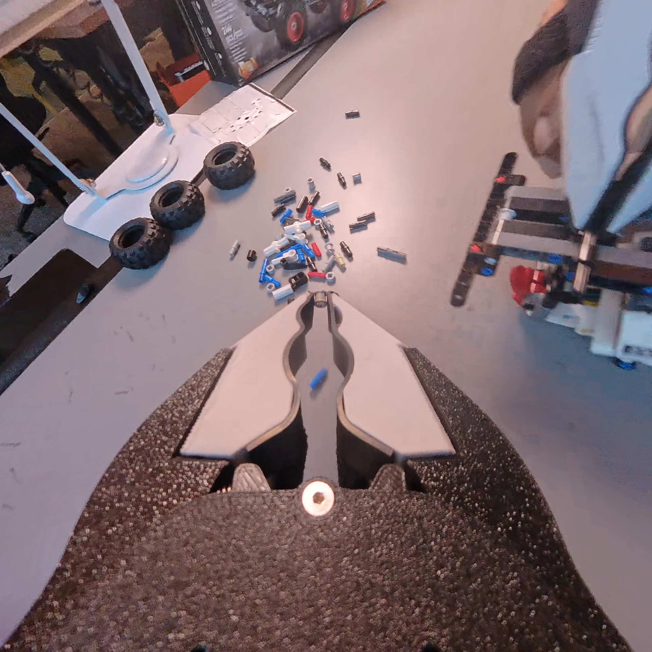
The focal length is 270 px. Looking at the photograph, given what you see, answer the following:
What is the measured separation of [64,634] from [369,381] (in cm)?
7.2

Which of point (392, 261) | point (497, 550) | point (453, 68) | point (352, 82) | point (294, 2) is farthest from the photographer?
point (294, 2)

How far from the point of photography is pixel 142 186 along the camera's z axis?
341 millimetres

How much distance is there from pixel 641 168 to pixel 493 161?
0.165 metres

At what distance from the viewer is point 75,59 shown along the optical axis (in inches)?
52.39

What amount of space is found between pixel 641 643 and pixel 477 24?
549mm

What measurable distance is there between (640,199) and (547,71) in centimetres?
7.8

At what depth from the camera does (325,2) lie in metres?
0.383

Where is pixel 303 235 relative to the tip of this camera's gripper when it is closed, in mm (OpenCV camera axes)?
(-20, -66, 91)

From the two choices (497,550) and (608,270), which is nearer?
(497,550)

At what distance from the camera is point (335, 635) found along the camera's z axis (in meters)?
0.038

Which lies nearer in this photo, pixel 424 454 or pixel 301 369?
pixel 424 454

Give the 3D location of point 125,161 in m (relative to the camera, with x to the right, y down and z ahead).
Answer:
(-0.279, -0.228, 0.380)

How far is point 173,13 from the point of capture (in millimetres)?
1368

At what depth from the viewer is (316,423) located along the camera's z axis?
17.9cm

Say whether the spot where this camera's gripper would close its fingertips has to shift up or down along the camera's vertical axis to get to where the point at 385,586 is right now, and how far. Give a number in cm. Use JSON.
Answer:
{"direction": "down", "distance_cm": 5.4}

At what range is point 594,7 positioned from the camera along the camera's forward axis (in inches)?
3.96

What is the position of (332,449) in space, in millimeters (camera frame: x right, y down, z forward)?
(4, 77, 170)

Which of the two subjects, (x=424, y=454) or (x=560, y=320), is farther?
(x=560, y=320)

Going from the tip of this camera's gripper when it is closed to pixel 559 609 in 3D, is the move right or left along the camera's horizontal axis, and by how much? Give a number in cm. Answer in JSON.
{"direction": "right", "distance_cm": 3.4}

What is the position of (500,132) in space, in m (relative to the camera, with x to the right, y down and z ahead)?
(0.160, -0.177, 0.251)

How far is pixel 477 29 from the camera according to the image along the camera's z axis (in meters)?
0.331

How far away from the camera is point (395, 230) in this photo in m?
0.232

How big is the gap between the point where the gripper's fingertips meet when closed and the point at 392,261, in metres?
0.093

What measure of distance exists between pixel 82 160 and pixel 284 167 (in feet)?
8.558

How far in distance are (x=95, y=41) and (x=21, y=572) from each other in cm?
217.3

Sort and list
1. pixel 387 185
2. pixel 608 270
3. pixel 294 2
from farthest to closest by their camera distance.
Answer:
1. pixel 294 2
2. pixel 387 185
3. pixel 608 270
